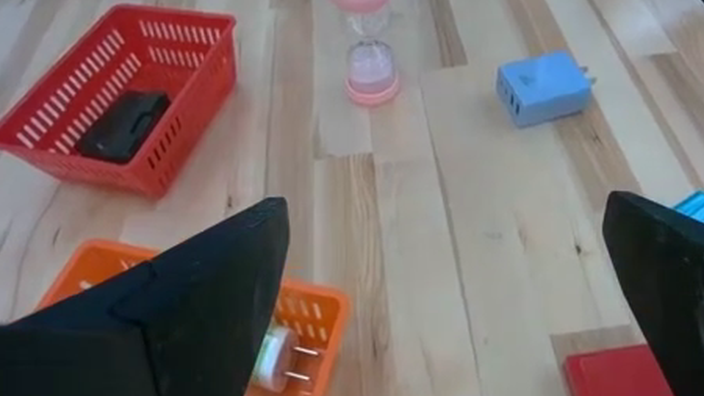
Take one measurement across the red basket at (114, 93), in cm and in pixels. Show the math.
Actual size: about 12.1 cm
Edge pixels: (65, 52), (199, 139)
Size in the image = sqrt((199 - 65)^2 + (139 - 52)^2) = 160 px
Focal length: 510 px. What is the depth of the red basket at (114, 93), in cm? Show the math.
Distance from the camera = focal length * actual size / size in the image = 510 * 12.1 / 160 = 38.6 cm
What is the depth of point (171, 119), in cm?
34.0
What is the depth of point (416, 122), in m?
0.39
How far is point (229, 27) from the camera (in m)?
0.39
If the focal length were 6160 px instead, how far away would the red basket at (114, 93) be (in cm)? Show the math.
Distance from the camera = focal length * actual size / size in the image = 6160 * 12.1 / 160 = 465.9 cm
